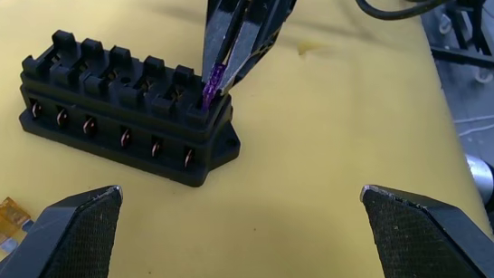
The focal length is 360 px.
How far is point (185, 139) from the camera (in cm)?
15.8
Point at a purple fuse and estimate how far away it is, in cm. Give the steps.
Pixel: (211, 89)
Endpoints: (202, 107), (222, 64)
Size in the image = sqrt((222 - 202)^2 + (107 - 64)^2) = 47 px
Real size ≈ 2.0 cm
Depth = focal length * real size / size in the image = 360 * 2.0 / 47 = 15.3 cm
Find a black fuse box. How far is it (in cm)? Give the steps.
Pixel: (116, 107)
Endpoints: (22, 72), (239, 143)
Size in the image = sqrt((239 - 22)^2 + (143 - 72)^2) = 228 px
Real size ≈ 10.9 cm
Depth = focal length * real size / size in the image = 360 * 10.9 / 228 = 17.2 cm
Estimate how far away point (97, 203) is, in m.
0.09
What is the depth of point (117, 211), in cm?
10.3
